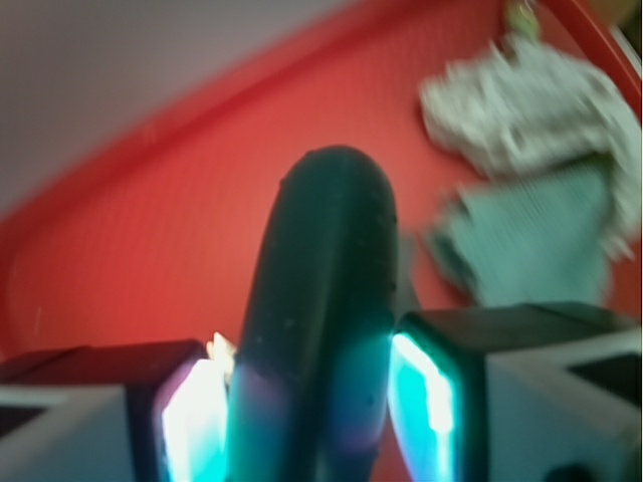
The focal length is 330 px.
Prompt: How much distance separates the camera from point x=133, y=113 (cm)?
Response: roughly 16.2 cm

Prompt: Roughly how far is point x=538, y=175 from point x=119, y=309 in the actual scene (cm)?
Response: roughly 22.7 cm

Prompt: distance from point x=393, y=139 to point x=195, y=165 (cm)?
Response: roughly 10.6 cm

